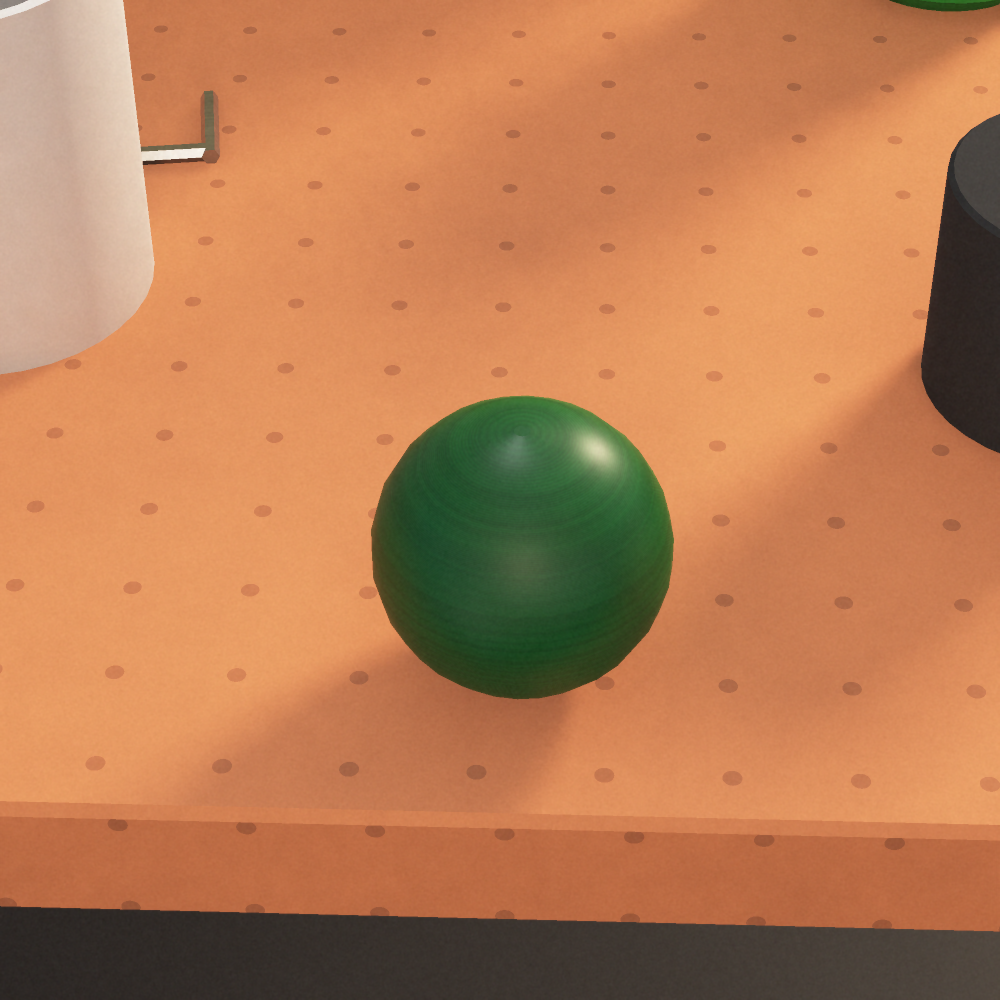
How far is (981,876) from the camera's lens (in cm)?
46.1

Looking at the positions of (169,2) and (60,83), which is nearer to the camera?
(60,83)

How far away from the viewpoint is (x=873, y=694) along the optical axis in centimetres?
47.9

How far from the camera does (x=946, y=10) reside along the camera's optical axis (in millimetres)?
666

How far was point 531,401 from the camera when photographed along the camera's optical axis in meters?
0.460

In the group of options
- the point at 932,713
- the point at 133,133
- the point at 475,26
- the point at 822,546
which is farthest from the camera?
the point at 475,26

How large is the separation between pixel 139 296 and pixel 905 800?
0.218m

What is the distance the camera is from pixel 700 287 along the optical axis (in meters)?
0.576

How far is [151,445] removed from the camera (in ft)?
1.754

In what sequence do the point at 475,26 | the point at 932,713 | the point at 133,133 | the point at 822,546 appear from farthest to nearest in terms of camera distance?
the point at 475,26
the point at 133,133
the point at 822,546
the point at 932,713

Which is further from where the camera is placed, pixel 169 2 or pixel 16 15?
pixel 169 2

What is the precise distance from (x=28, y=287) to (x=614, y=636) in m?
0.167

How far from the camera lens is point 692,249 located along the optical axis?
23.10 inches

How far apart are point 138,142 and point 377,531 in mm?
143

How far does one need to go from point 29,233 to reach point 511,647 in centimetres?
15.7

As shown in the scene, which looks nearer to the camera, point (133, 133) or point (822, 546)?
point (822, 546)

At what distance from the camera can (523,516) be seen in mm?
441

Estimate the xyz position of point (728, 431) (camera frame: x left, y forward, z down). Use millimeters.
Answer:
(-49, 537, -15)

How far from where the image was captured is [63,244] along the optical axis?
0.539 m

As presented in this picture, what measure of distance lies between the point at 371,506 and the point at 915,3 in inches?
9.43

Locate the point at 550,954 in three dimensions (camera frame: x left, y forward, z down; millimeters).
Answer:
(-29, 1431, 261)

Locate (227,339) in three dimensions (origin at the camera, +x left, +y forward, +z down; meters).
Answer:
(0.061, 0.562, -0.036)
